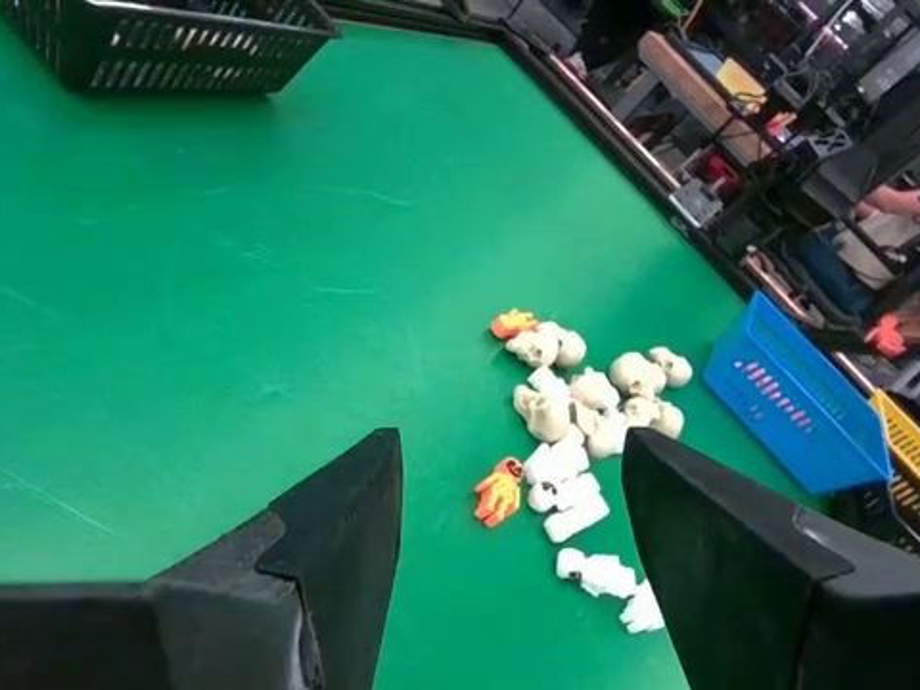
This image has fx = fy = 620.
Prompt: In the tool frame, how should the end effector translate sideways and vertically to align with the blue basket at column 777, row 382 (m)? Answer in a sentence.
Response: The alignment correction needed for the blue basket at column 777, row 382 in the gripper's frame is 0.225 m right and 0.126 m down.

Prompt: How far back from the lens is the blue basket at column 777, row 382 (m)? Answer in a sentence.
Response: It's roughly 0.453 m from the lens.

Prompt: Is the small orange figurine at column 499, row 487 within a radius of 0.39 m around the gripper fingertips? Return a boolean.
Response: true

